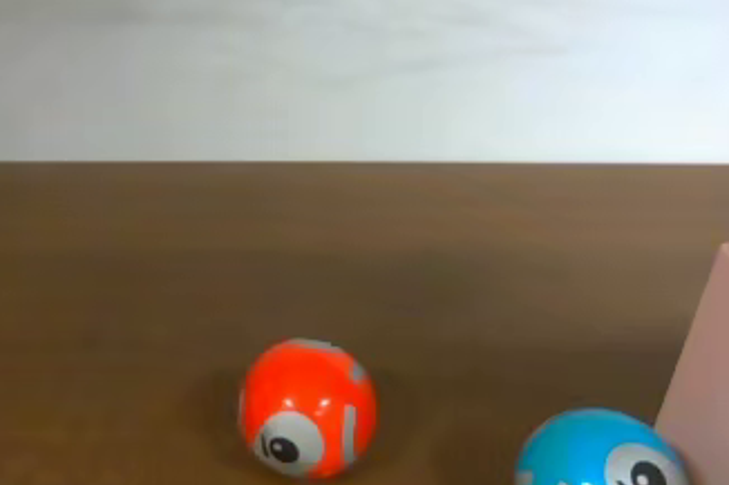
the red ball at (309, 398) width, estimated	55mm
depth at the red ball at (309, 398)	290mm
